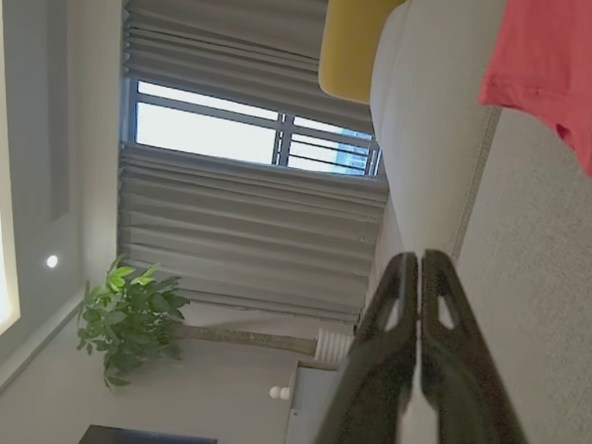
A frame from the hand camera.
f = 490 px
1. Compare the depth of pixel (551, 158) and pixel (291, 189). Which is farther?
Pixel (291, 189), by depth.
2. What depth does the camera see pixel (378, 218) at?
About 396 centimeters from the camera.
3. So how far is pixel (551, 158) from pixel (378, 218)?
Somewhere around 374 centimeters.
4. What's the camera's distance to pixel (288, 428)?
Maybe 276 centimeters.
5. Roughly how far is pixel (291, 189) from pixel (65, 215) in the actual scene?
Close to 163 centimeters.
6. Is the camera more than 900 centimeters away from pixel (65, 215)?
no
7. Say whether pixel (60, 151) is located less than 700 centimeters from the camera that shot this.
yes
